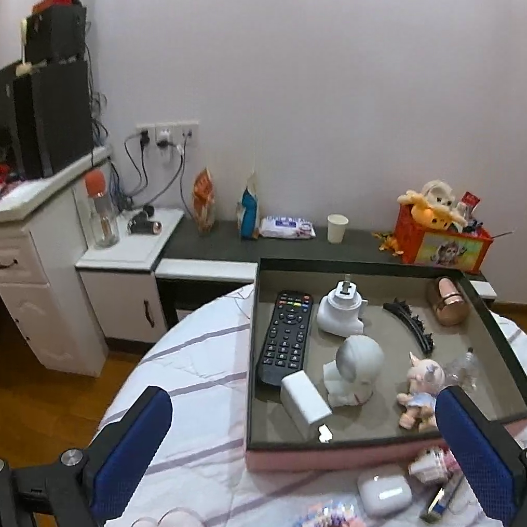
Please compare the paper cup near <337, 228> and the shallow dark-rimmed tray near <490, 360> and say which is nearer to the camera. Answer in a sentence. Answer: Of the paper cup near <337, 228> and the shallow dark-rimmed tray near <490, 360>, the camera is closer to the shallow dark-rimmed tray.
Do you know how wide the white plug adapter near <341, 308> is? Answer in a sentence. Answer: In reality, the white plug adapter near <341, 308> is 0.048 metres wide.
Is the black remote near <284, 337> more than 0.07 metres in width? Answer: Nope
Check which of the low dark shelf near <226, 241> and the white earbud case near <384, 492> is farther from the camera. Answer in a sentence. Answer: When the low dark shelf near <226, 241> and the white earbud case near <384, 492> are compared by camera distance, the farther is the low dark shelf.
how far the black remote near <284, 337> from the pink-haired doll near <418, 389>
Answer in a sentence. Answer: A straight line from the black remote near <284, 337> to the pink-haired doll near <418, 389> would be 0.148 metres long.
